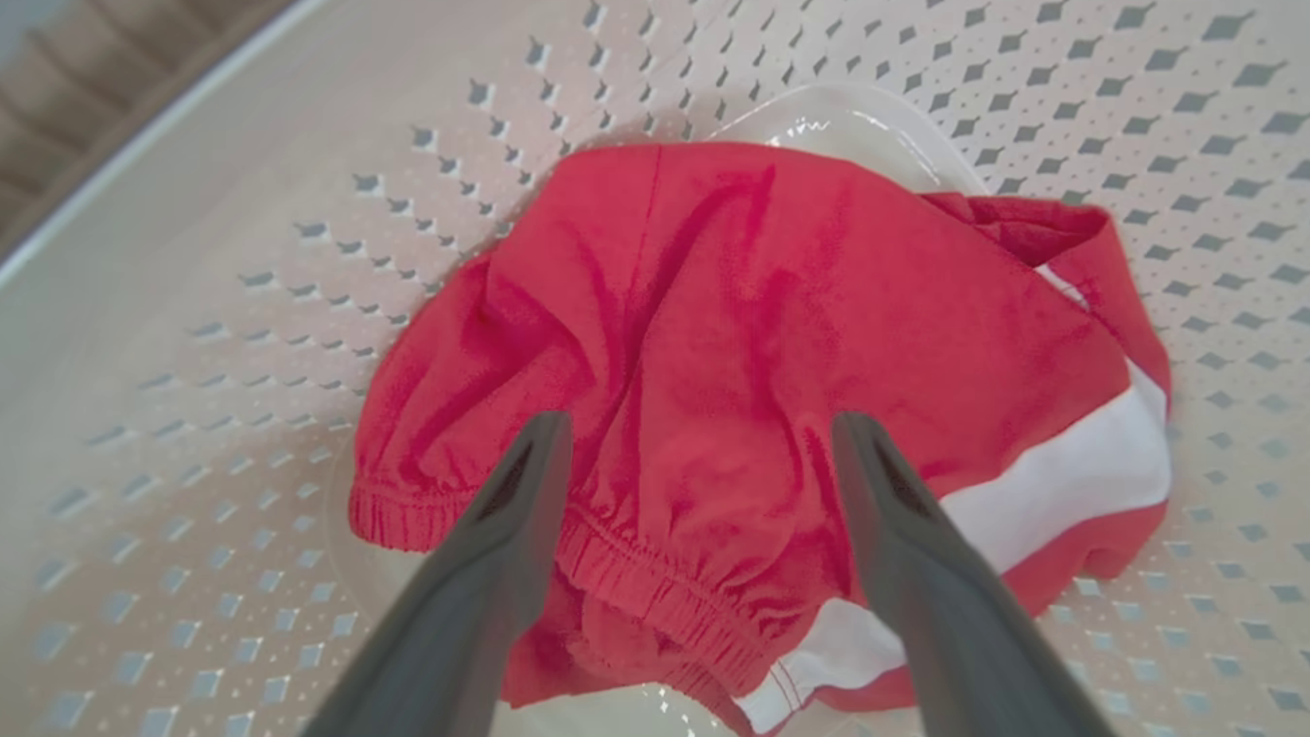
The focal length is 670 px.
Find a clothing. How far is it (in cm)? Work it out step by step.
Pixel: (725, 291)
Endpoints: (372, 385), (1164, 505)
Apparent size = sqrt((1164 - 372)^2 + (505 - 385)^2) = 801 px
True size: about 20.2 cm
Depth = focal length * true size / apparent size = 670 * 20.2 / 801 = 16.9 cm
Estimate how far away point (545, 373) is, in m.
0.15
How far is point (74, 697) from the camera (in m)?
0.13
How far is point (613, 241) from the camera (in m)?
0.16
